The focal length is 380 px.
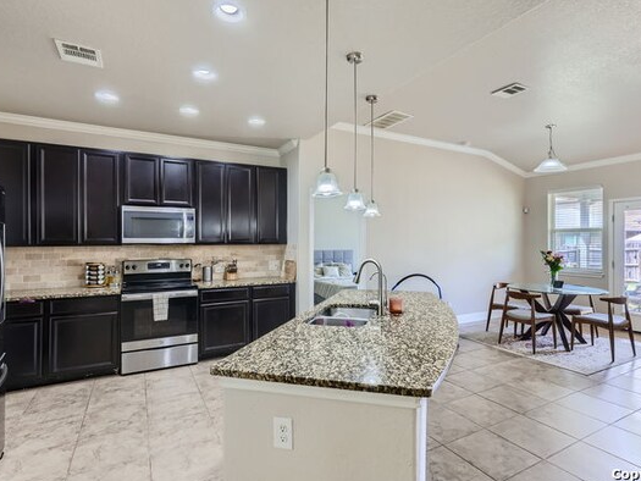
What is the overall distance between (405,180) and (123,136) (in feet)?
12.3

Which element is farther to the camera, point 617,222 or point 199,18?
point 617,222

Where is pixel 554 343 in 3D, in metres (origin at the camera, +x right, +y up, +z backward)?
(3.00, -1.32, -4.70)

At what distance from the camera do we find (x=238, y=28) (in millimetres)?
2286

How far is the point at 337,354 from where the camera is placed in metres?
1.68

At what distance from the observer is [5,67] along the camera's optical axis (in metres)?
2.85

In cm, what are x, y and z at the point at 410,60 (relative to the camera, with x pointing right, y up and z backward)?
(63, 126, -261)

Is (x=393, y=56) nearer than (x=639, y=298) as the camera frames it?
Yes

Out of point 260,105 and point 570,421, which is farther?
point 260,105

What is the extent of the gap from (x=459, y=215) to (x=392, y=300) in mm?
4114

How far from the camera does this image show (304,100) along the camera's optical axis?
344cm

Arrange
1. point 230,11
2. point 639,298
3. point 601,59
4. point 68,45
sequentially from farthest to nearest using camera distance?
point 639,298
point 601,59
point 68,45
point 230,11

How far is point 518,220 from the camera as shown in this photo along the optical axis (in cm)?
694

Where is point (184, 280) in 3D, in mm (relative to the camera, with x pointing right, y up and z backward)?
(-1572, -462, -4461)

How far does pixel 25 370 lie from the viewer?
3498 mm

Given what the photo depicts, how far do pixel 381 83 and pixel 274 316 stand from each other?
290cm

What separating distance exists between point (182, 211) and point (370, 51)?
2.80 metres

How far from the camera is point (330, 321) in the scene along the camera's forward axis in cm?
259

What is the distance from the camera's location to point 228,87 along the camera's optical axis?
3.16 m

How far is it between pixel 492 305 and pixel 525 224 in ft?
8.33

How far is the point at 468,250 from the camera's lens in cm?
624

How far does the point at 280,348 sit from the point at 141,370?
2847mm

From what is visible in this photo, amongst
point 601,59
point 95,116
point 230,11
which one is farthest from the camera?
point 95,116
